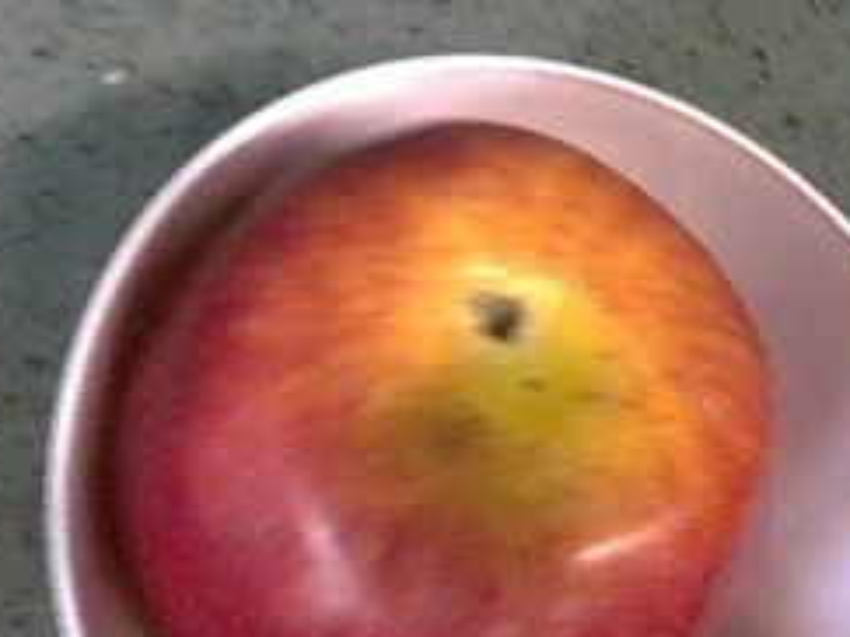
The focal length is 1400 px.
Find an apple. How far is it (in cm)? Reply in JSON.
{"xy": [442, 428], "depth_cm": 14.1}
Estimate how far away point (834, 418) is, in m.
0.186
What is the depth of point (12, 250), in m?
0.220
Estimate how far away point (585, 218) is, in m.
0.154
